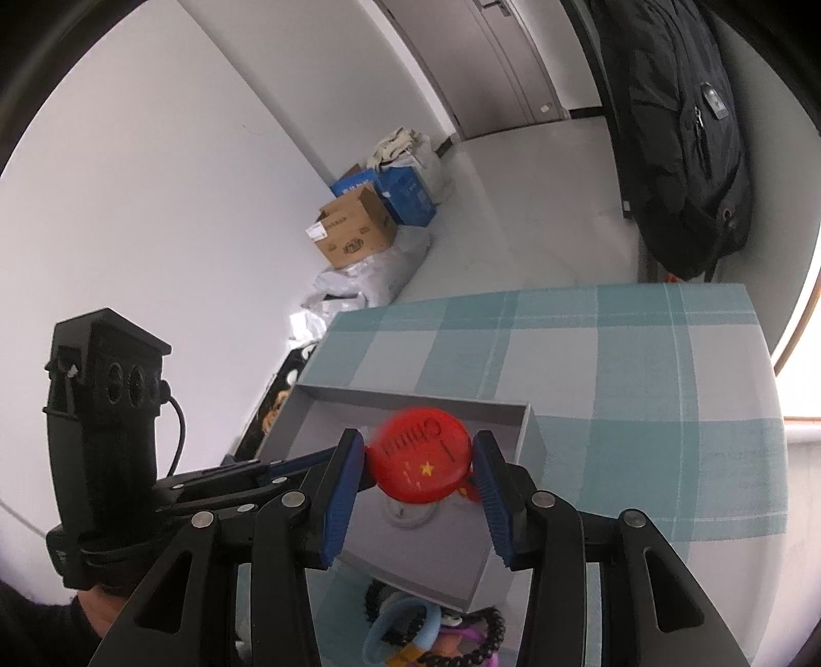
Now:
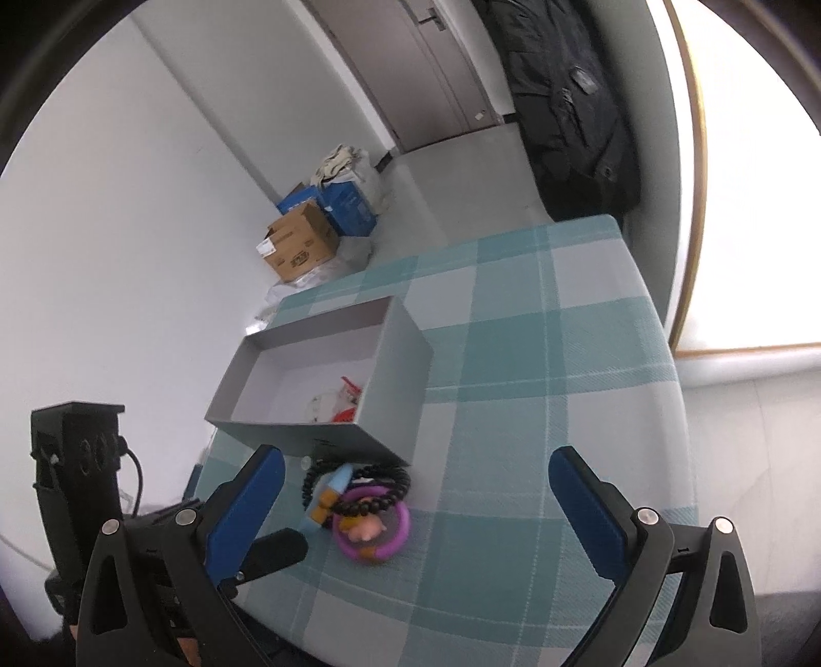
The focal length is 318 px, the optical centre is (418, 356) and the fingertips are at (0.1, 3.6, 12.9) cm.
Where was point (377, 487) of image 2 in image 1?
[468, 630]
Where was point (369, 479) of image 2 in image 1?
[459, 621]
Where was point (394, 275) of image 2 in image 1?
[486, 316]
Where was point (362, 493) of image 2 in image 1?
[451, 640]
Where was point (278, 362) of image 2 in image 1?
[337, 414]
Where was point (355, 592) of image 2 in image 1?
out of view
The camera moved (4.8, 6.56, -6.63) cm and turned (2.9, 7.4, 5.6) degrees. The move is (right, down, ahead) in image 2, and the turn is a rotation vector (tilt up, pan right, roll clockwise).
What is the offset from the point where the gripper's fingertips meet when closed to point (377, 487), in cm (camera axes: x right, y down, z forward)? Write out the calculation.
Same point in image 1: (468, 630)
Lens distortion: too large to triangulate
Depth ≈ 17.8 cm
Right of the camera ≈ -2.5 cm
Down from the camera ≈ 7.8 cm
From the fingertips = (right, down, depth) - fingertips = (-2.5, 7.8, 17.8) - (0.1, 3.6, 12.9) = (-2.6, 4.2, 4.9) cm
Is that point where the fingertips would close? no
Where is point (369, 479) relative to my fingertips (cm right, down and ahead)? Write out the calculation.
Same point in image 1: (459, 621)
Lens distortion: too large to triangulate
Depth ≈ 18.2 cm
Right of the camera ≈ -3.0 cm
Down from the camera ≈ 7.5 cm
From the fingertips = (right, down, depth) - fingertips = (-3.0, 7.5, 18.2) - (0.1, 3.6, 12.9) = (-3.1, 3.9, 5.3) cm
Is that point where the fingertips would close? no
